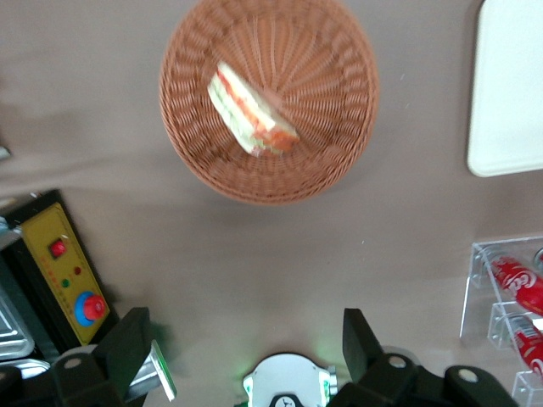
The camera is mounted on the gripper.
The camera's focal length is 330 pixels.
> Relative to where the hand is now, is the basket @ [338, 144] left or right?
right
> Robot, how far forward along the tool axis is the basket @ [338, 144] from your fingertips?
34.1 cm
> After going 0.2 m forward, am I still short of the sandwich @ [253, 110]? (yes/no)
yes
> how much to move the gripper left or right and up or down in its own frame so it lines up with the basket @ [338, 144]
right by 11.0 cm, up by 9.1 cm
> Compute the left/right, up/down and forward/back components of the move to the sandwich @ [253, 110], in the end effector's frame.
left by 1.1 cm, up by 12.9 cm, forward by 25.7 cm
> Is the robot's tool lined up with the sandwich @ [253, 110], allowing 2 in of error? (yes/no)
no
